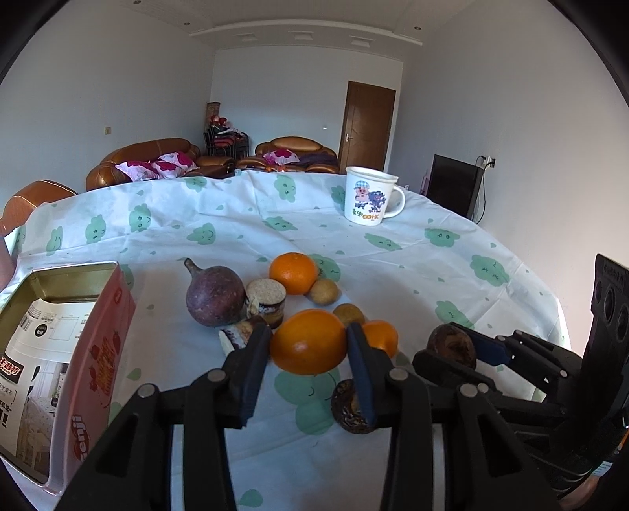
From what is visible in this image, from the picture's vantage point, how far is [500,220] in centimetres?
113.5

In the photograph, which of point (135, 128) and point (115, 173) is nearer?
point (115, 173)

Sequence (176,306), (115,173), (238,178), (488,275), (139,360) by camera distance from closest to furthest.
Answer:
1. (139,360)
2. (176,306)
3. (488,275)
4. (238,178)
5. (115,173)

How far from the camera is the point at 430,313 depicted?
0.760ft

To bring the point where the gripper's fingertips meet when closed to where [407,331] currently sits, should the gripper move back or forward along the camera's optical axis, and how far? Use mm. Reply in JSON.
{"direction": "forward", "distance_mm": 74}

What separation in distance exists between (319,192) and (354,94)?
428.9 centimetres

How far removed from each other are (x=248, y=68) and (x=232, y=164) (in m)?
2.18

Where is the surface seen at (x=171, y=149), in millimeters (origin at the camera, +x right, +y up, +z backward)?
(-1887, 1656, -2629)

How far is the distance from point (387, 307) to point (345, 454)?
0.505 feet

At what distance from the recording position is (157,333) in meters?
0.17

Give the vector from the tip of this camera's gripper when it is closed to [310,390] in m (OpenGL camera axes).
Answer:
(0.002, -0.048, -0.019)

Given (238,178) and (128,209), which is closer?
(128,209)

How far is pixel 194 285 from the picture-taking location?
0.17 meters

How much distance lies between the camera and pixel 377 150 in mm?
3939

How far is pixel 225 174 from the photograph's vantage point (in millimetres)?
3055

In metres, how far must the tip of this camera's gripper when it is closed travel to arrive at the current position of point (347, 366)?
0.06

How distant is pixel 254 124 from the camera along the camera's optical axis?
3.82m

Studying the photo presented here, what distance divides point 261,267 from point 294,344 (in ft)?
0.58

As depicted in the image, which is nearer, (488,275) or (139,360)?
(139,360)

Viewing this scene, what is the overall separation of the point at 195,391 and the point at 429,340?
0.447 feet

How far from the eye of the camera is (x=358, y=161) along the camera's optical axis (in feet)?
13.35

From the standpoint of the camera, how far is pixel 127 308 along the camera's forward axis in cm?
17.0

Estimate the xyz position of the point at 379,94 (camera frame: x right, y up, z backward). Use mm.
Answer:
(1315, 3187, -3384)

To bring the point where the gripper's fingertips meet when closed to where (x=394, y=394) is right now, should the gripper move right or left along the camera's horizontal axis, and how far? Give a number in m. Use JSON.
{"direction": "right", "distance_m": 0.030}

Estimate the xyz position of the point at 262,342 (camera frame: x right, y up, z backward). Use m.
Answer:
(-0.021, -0.034, -0.106)

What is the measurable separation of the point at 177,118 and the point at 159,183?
12.460 feet

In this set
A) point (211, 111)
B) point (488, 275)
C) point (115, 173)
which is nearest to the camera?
point (488, 275)
